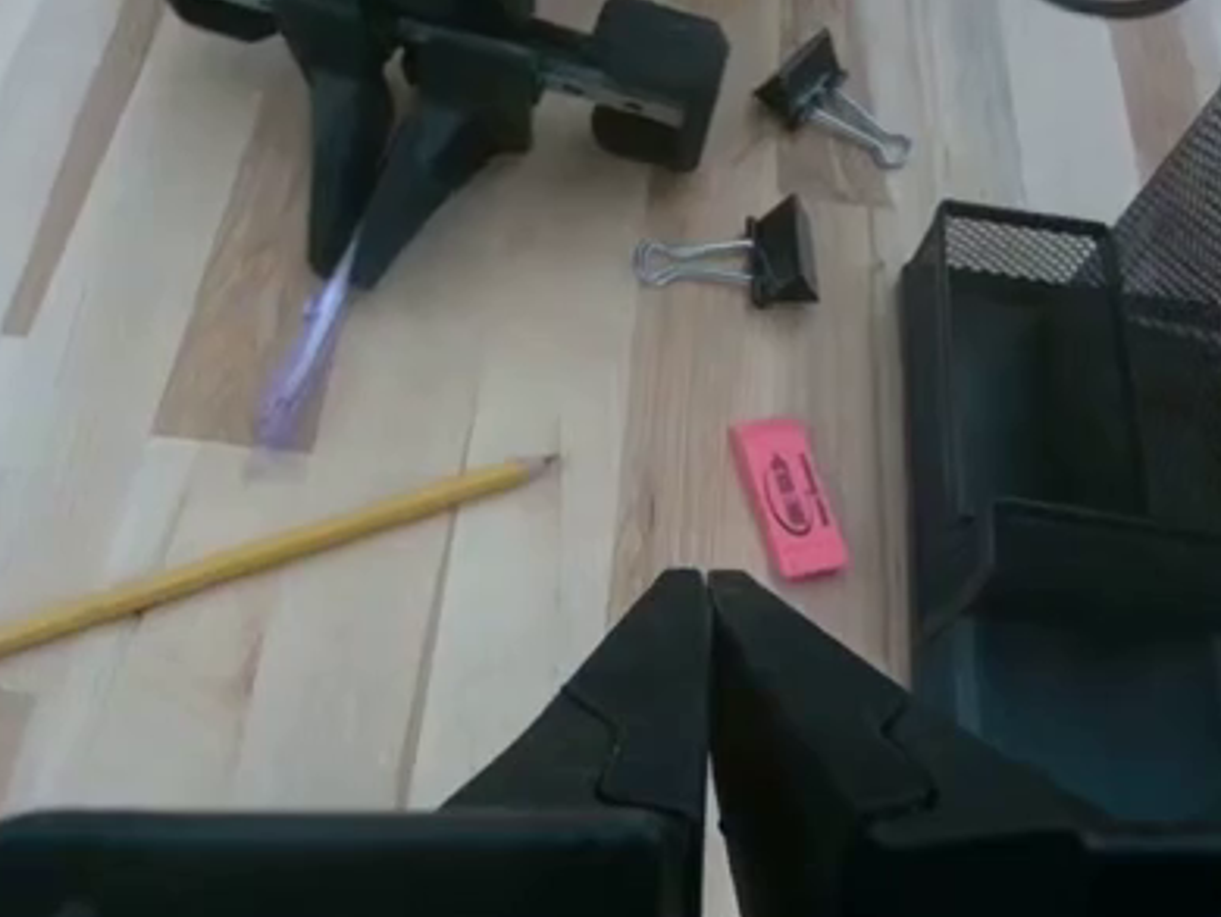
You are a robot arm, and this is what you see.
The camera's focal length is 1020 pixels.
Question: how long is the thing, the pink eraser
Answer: ~1.8 inches

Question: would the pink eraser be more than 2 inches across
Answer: nope

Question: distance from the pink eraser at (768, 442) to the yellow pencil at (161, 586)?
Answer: ~6.7 inches

